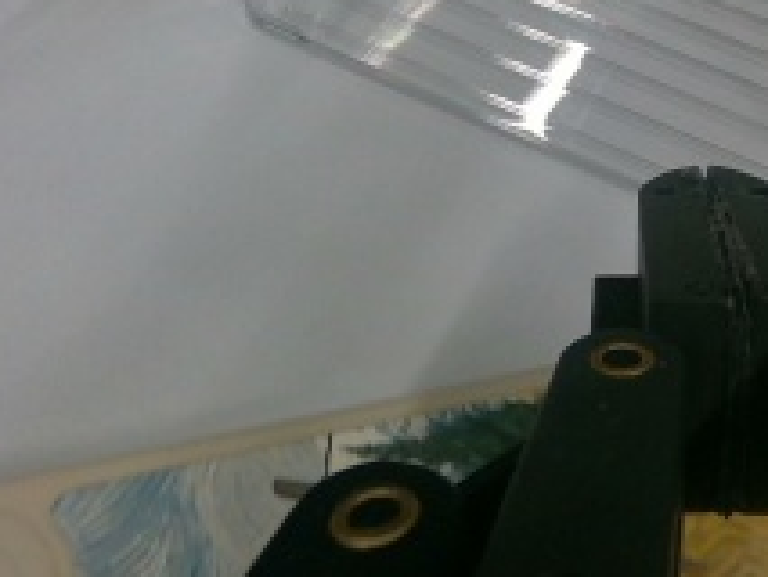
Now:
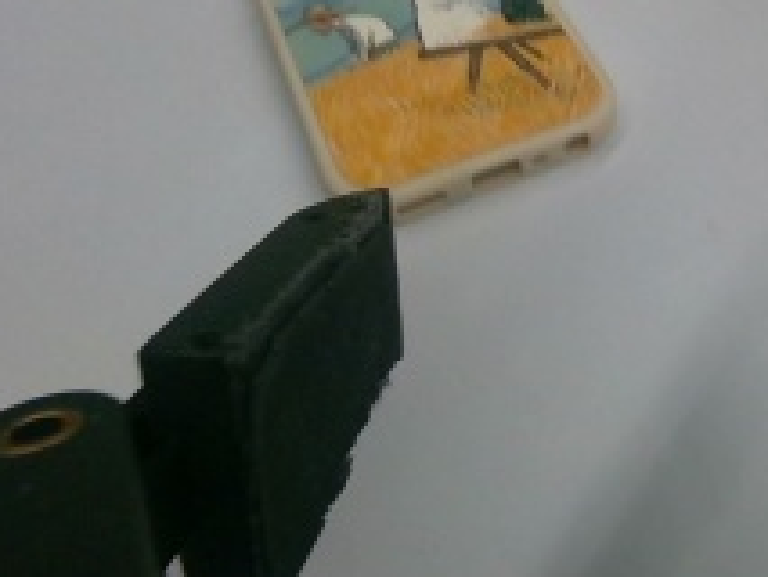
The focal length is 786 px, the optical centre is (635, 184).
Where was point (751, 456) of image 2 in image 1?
out of view
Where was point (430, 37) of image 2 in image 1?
out of view
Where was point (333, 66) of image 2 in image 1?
out of view
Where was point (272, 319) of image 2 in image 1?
on the gripper
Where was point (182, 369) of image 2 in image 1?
on the gripper
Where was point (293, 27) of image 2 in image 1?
out of view
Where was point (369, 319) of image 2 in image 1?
on the gripper
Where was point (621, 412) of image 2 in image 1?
out of view
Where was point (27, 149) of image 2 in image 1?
out of view
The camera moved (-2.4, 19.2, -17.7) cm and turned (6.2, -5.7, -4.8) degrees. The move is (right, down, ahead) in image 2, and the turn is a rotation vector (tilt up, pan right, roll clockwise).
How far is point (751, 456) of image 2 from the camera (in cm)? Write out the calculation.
Match in image 1: out of view, so can't triangulate
Depth by eye ≈ 17.6 cm
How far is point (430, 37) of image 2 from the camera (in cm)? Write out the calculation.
Match in image 1: out of view, so can't triangulate
Depth by eye ≈ 22.7 cm
